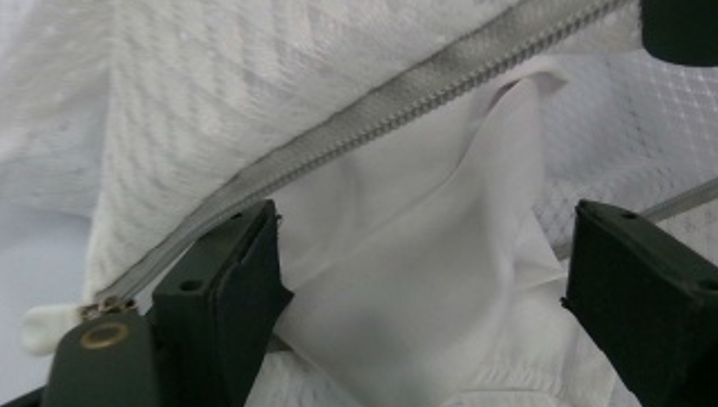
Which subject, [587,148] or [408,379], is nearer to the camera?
[408,379]

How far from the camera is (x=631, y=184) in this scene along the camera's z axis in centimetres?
19.6

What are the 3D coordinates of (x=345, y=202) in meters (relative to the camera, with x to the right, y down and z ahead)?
(-0.004, 0.000, 0.168)

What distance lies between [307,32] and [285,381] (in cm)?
10.0

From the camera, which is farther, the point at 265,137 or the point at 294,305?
the point at 294,305

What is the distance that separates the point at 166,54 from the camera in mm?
71

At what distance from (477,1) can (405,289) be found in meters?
0.107

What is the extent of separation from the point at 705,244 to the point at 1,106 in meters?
0.237

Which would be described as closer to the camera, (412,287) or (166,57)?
(166,57)

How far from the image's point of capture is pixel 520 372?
163 millimetres

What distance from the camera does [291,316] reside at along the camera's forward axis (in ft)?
0.475

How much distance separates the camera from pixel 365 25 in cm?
7.5

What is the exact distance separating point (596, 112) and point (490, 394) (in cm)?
13.2

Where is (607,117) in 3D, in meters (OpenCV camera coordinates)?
(0.111, -0.039, 0.212)

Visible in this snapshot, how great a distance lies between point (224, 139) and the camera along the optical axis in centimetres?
6.9

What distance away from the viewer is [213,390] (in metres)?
0.070

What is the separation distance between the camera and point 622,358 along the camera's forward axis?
0.262ft

